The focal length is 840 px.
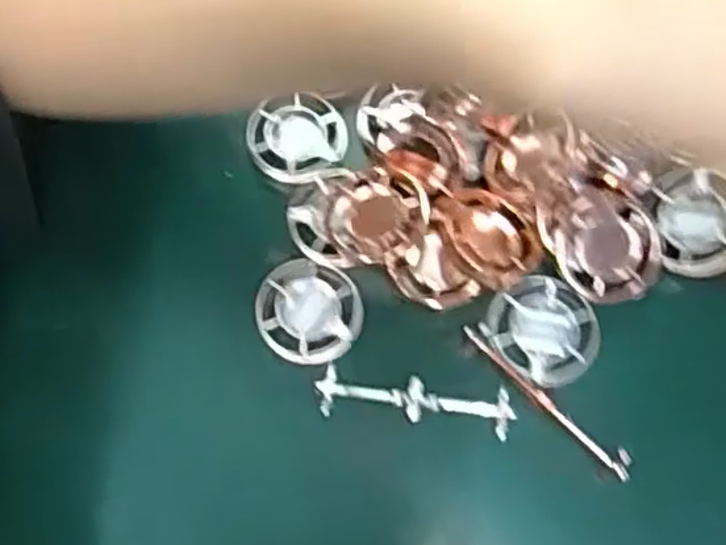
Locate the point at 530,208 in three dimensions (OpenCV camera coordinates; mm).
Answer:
(64, -24, 320)

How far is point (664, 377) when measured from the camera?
0.311 meters

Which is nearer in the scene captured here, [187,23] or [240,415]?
[187,23]

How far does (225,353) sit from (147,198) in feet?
0.233

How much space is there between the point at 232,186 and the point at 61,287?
7.9 centimetres

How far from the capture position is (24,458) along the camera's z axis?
316mm

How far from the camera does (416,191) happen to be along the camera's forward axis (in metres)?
0.319

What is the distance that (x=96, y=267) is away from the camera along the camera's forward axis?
1.093 feet

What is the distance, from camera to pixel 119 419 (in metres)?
0.329

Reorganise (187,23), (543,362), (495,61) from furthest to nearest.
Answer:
(543,362) → (187,23) → (495,61)

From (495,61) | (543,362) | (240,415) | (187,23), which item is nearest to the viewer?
(495,61)

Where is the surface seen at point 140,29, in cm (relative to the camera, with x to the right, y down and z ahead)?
(-6.5, -7.1, 24.3)

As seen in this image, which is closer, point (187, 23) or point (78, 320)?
point (187, 23)

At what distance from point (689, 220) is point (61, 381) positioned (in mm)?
250

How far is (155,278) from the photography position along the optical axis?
0.338 meters

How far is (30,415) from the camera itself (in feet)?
1.050

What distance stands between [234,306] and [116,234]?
55mm

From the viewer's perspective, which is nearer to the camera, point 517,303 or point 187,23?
point 187,23

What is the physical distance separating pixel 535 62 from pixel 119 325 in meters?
0.215

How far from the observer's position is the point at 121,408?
330 mm

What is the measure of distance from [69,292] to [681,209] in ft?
0.787

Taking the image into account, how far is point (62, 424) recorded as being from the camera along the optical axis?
1.059 ft

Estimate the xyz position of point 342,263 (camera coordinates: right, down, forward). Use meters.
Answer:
(-0.008, -0.003, 0.324)
